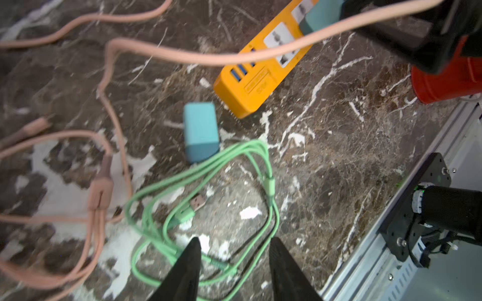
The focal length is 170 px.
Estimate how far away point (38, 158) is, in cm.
13.6
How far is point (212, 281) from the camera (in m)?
0.176
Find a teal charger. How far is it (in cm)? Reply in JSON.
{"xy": [201, 134], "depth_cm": 13.8}
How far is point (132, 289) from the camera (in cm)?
15.6
